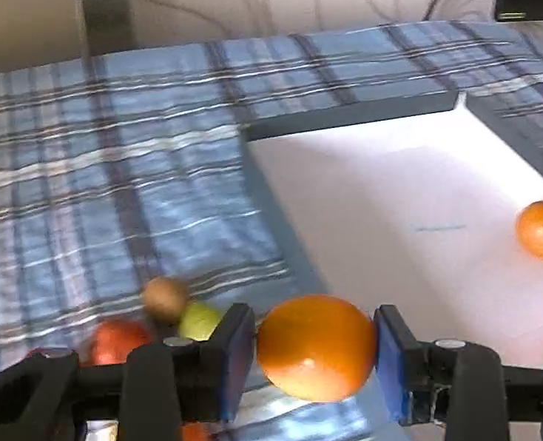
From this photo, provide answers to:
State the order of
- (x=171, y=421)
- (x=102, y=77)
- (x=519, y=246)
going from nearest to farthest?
(x=171, y=421) < (x=519, y=246) < (x=102, y=77)

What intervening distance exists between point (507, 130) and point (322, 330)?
0.273 metres

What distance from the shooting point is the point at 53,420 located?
0.076 metres

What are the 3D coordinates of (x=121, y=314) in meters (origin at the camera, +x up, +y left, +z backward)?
(-0.049, 0.078, -0.279)

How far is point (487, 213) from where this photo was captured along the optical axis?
1.093 ft

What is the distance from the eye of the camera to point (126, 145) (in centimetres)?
39.3

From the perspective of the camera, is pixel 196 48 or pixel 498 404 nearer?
pixel 498 404

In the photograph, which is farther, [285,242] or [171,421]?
[285,242]

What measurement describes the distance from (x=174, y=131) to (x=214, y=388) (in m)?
0.329

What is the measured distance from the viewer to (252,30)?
2.099 ft

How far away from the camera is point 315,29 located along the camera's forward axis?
0.666m

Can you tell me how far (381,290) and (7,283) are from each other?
21.1cm

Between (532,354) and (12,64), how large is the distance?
1.731ft

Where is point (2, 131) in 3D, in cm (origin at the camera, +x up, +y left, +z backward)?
(6.6, 21.0, -39.1)

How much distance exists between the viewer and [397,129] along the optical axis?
1.230 ft

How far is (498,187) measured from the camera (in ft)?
1.154

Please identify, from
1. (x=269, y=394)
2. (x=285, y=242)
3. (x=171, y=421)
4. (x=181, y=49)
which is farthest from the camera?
(x=181, y=49)

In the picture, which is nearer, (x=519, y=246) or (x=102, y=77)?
(x=519, y=246)

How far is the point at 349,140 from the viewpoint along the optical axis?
367 millimetres

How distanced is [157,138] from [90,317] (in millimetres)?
165

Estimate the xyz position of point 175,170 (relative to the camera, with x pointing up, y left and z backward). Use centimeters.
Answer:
(3.4, 6.5, -37.2)

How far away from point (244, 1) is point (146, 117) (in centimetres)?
26.8

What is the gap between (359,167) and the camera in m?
0.365
